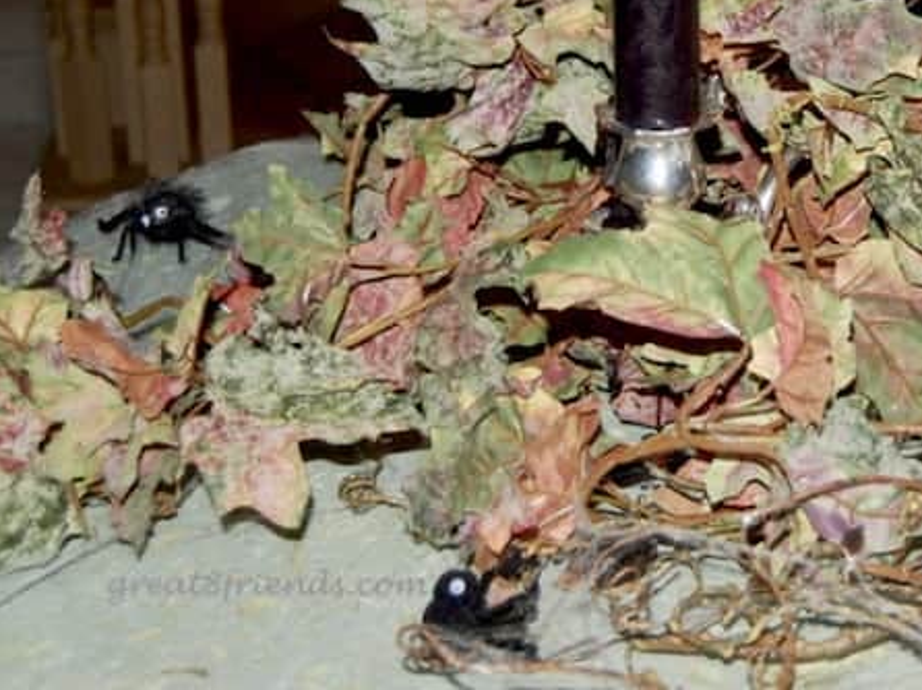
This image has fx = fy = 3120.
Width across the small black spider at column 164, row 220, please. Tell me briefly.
Just about 0.04 meters.
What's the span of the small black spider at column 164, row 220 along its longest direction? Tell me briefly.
Probably 0.06 meters.
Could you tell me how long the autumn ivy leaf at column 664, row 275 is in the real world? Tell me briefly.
Estimated 0.09 meters.
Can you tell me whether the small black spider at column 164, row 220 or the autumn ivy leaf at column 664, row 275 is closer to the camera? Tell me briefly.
The autumn ivy leaf, by the look of it.
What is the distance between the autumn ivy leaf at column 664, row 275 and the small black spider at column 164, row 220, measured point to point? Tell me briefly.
About 0.44 meters apart.
